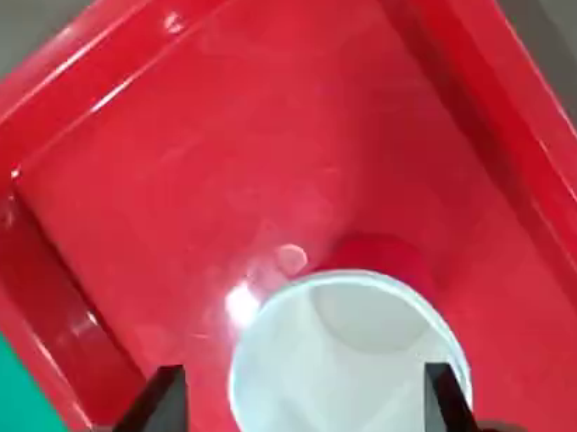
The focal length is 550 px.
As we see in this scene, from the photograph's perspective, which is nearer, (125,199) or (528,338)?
(528,338)

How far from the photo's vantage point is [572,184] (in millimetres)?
193

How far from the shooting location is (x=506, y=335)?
0.789 feet

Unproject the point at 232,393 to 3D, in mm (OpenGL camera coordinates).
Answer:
(-19, -60, -191)

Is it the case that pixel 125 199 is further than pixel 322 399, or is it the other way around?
pixel 125 199

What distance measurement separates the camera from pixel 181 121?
25.9cm

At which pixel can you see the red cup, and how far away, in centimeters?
(350, 382), 22.3 centimeters

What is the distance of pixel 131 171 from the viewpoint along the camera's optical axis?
27.2 centimetres

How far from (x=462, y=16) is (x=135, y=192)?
173mm

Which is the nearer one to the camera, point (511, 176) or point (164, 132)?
point (511, 176)

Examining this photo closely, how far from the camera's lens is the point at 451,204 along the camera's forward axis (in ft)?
0.770

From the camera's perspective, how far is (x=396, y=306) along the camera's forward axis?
0.232 meters

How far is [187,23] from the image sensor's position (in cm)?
24.1

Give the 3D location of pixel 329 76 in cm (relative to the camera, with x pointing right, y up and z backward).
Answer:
(1.8, 6.2, -23.7)

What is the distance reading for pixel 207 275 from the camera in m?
0.274

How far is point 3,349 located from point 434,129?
254mm

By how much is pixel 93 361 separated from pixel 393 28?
207mm
